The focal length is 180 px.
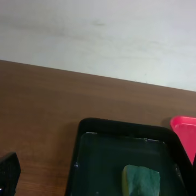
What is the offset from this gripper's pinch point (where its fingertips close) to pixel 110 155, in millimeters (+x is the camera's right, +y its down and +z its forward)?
(19, 68, 222)

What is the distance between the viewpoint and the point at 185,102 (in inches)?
21.54

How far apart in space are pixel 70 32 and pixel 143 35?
235 millimetres

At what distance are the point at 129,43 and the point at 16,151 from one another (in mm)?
448

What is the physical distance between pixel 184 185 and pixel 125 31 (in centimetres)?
45.3

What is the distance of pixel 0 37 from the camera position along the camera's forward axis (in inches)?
23.48

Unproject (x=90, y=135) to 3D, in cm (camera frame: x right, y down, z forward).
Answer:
(-1.5, 7.5, 35.3)

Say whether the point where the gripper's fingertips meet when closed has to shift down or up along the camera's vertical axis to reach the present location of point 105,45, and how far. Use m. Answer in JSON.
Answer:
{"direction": "up", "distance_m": 0.205}

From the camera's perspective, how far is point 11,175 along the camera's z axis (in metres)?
0.090

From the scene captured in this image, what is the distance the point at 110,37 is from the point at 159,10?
16.6 cm

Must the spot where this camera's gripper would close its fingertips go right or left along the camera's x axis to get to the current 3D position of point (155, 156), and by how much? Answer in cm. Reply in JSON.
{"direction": "right", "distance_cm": 10.3}

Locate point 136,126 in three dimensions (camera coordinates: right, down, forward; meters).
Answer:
(0.076, 0.057, 0.347)

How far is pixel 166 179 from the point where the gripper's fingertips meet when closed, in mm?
241

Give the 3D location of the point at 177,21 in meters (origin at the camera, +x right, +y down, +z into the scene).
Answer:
(0.245, -0.235, 0.527)

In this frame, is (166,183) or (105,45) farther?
(105,45)

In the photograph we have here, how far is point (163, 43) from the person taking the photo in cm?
56.3

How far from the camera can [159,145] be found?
349 millimetres

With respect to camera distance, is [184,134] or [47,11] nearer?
[184,134]

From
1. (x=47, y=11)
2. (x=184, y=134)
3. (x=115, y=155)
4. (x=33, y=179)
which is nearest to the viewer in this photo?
(x=33, y=179)

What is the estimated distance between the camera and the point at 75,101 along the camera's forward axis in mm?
466

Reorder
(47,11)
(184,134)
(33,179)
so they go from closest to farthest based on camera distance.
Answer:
1. (33,179)
2. (184,134)
3. (47,11)

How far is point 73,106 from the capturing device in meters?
0.445

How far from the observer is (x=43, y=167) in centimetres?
28.4

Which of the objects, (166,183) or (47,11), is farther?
(47,11)

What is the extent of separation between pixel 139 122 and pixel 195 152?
0.135m

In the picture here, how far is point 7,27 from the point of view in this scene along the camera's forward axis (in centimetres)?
57.9

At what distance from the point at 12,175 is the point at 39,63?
58.4cm
